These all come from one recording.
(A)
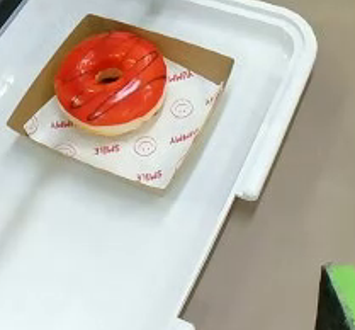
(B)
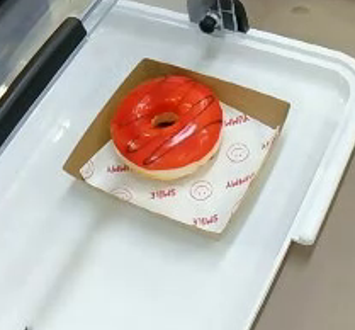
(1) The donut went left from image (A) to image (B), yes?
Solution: no
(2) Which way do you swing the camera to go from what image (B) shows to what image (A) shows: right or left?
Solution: right
